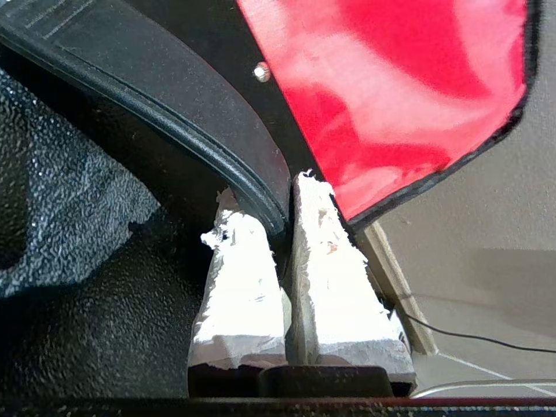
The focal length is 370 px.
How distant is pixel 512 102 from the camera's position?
0.975 ft

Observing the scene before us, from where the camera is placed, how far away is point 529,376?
610mm

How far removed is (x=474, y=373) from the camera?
2.268 feet

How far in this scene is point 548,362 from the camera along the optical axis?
1.834 ft

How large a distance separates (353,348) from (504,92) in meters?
0.28

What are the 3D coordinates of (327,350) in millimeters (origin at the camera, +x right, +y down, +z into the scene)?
(10, 28, 74)

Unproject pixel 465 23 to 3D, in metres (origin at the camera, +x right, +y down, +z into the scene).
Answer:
(0.119, -0.118, 0.247)

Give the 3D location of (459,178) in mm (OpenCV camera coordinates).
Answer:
(175, -30, 377)

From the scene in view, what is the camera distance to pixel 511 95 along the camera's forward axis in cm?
29.2

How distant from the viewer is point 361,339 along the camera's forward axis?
0.254ft

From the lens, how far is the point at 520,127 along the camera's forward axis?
31.3 cm

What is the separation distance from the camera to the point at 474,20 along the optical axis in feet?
0.81

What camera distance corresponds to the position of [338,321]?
8.0cm
